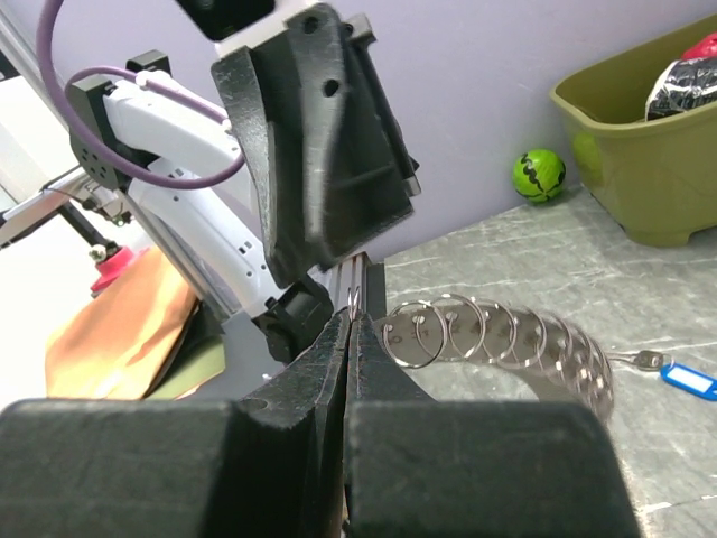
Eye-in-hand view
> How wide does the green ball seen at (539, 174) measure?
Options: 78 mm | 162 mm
78 mm
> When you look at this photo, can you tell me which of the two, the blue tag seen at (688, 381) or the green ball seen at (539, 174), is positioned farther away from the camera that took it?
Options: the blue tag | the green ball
the green ball
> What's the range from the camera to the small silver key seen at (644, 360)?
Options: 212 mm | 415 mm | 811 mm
415 mm
